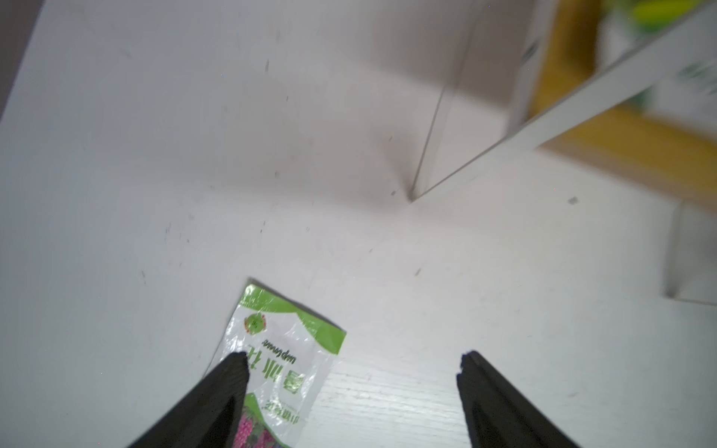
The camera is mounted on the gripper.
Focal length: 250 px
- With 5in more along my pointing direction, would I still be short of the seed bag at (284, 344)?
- no
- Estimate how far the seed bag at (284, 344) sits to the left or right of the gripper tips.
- 6.5cm to the left.
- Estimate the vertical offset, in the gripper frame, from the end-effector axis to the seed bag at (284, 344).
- 11.7cm down.
